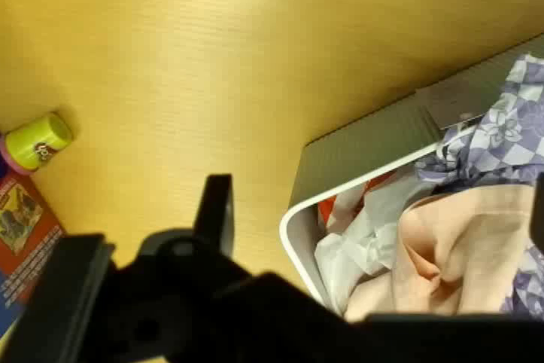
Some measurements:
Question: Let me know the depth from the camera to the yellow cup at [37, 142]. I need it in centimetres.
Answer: I'd estimate 56.3 centimetres.

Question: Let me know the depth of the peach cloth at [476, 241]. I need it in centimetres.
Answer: I'd estimate 37.1 centimetres.

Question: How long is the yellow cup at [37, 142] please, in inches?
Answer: Around 2.9 inches, longest side.

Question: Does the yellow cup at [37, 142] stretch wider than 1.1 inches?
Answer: Yes

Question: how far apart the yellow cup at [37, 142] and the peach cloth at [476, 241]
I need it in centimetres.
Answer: ~43.3 centimetres

